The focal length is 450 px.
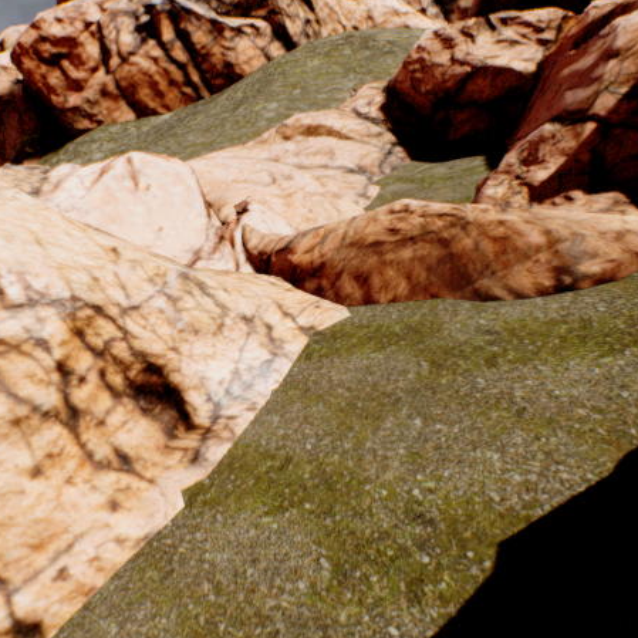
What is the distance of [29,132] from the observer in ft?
138

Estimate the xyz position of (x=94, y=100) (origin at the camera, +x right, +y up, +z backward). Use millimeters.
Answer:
(-20600, 20032, -38298)

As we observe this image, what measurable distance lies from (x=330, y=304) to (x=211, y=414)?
332 centimetres

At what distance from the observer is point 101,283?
6.48 m

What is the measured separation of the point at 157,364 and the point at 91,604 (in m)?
2.95

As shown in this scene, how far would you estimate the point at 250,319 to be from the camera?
27.1 feet

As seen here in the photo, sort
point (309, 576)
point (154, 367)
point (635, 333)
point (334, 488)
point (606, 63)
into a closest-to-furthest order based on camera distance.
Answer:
point (309, 576), point (334, 488), point (635, 333), point (154, 367), point (606, 63)

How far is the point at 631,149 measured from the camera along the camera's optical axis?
9280 millimetres

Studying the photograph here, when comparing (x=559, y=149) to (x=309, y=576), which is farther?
(x=559, y=149)

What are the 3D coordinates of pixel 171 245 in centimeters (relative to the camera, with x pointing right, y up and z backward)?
(-384, 192, -1133)

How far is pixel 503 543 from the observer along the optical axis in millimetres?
4317

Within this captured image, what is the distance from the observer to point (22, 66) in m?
38.8

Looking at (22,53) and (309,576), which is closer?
(309,576)

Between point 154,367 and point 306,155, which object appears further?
point 306,155

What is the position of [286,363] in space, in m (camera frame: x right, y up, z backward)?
(-0.60, -0.74, -7.96)

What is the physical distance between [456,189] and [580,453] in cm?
997

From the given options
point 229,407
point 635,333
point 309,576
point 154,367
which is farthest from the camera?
point 229,407

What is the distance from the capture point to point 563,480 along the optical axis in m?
4.57

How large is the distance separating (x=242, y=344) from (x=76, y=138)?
43.0 metres

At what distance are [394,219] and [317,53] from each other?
33.0 metres

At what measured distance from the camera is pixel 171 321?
23.9ft

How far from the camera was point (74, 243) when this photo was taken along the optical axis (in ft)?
22.4

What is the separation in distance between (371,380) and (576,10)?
18180 mm
